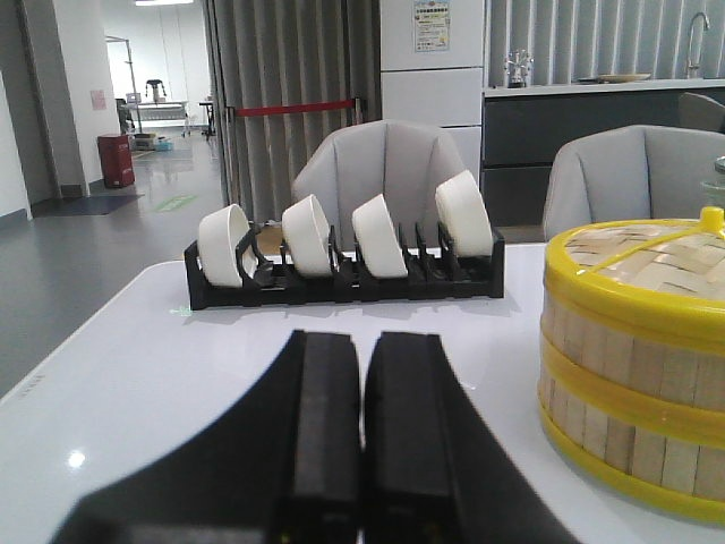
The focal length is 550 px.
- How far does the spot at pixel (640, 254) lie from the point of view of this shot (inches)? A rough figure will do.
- approximately 15 inches
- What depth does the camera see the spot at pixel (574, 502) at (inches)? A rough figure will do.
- approximately 15 inches
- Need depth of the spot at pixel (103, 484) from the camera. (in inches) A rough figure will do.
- approximately 16 inches
